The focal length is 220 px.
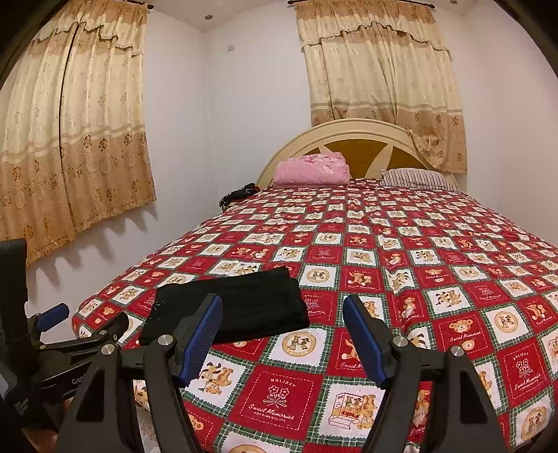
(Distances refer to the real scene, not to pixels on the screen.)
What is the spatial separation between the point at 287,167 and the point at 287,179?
109 mm

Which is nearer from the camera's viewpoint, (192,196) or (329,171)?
(329,171)

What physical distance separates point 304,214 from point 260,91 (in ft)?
5.35

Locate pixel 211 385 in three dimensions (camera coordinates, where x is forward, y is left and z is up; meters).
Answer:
(0.233, 0.095, -0.199)

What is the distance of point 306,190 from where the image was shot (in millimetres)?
1501

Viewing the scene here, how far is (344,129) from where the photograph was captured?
165.3 centimetres

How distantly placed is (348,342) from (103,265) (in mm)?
1508

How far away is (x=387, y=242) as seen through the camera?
23.09 inches

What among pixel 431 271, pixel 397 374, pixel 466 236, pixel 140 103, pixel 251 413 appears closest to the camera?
pixel 397 374

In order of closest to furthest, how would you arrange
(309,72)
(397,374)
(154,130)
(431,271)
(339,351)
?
(397,374), (339,351), (431,271), (154,130), (309,72)

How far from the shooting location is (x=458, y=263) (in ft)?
1.32

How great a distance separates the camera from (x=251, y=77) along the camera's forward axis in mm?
1725

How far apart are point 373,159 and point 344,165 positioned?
36.9cm

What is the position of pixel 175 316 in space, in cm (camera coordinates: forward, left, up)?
(33.3, 18.9, -13.5)

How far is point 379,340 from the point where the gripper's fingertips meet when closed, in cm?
6.7

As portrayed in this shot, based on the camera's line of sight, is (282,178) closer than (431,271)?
No

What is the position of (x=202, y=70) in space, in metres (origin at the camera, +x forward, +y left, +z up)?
(1.716, 0.879, 1.900)

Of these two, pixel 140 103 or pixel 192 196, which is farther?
pixel 192 196

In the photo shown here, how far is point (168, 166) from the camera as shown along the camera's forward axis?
1585 mm

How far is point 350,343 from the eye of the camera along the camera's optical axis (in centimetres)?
28.5

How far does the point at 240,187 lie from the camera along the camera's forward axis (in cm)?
220.8

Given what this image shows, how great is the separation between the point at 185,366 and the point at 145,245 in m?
1.69

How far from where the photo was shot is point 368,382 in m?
0.21

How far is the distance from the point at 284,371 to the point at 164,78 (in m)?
2.19

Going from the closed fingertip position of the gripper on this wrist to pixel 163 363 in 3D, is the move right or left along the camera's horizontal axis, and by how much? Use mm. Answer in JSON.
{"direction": "left", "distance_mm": 45}

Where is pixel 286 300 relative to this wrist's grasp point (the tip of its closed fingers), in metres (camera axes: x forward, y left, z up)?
(0.217, -0.007, -0.064)

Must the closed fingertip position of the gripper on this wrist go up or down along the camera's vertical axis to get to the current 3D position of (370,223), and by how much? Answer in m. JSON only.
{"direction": "up", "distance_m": 0.099}
